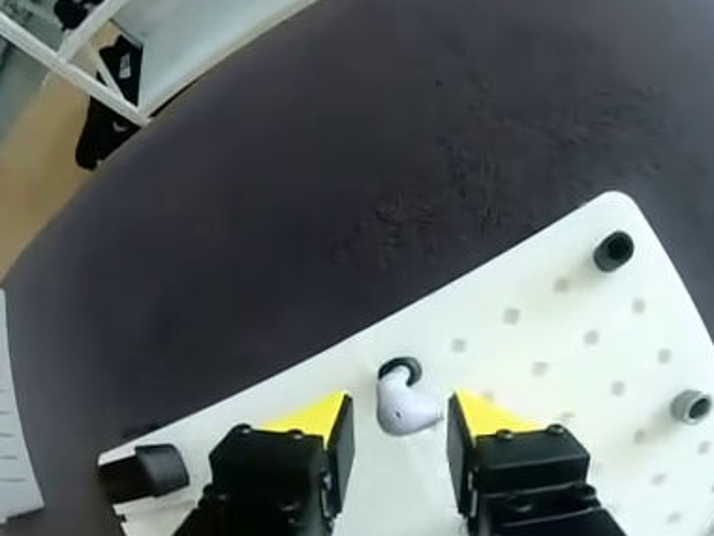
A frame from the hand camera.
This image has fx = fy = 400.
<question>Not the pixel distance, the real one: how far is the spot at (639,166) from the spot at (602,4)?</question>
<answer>Roughly 96mm</answer>
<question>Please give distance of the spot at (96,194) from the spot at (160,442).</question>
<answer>Roughly 178mm</answer>
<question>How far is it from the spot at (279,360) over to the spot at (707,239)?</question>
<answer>Roughly 178mm</answer>
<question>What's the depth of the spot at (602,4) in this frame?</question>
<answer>Roughly 139mm</answer>
